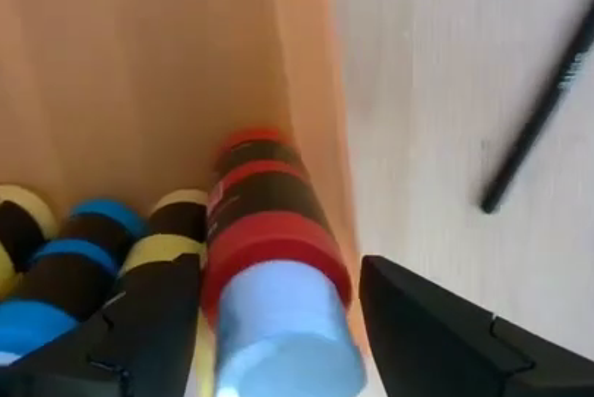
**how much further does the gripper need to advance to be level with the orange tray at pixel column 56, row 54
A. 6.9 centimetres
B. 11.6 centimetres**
A.

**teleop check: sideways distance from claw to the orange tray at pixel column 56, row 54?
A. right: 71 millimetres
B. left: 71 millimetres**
B.

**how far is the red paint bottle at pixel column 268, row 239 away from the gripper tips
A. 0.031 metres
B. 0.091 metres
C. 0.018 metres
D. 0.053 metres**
C.

